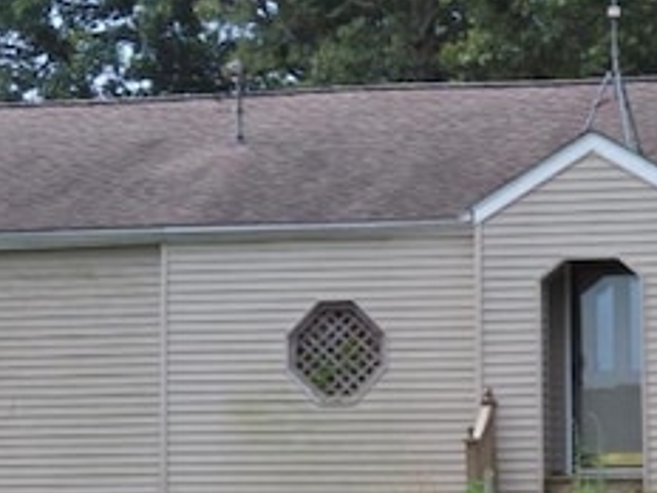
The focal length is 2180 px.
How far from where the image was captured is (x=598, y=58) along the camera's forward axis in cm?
2976

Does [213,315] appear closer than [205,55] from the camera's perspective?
Yes

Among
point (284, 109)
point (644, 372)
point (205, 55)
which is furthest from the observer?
point (205, 55)

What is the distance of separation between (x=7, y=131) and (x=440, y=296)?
5.91 m

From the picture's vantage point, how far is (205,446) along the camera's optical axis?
2070 centimetres

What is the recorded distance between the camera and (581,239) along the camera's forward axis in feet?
63.3

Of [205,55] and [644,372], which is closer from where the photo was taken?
[644,372]

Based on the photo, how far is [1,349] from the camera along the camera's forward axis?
21255 mm

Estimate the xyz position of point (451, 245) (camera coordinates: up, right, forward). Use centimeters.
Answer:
(1, 113, 2000)

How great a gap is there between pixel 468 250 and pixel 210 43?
1758cm

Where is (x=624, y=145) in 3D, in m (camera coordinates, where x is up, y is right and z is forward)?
(0.90, 2.64, 19.31)

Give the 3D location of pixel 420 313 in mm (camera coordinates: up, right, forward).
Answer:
(-613, 846, 20071)

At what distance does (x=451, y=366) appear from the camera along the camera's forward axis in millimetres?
19953

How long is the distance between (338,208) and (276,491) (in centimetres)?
271

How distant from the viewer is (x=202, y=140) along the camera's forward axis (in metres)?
22.7

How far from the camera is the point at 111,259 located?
21.0m

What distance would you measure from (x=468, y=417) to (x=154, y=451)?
3.10m

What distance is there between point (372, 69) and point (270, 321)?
12.6m

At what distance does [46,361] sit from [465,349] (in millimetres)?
4126

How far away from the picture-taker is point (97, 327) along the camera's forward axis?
69.0 ft

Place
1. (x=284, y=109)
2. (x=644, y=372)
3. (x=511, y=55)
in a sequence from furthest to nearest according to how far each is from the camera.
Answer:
(x=511, y=55) > (x=284, y=109) > (x=644, y=372)

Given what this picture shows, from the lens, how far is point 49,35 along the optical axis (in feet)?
123

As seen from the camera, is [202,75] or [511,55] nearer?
[511,55]
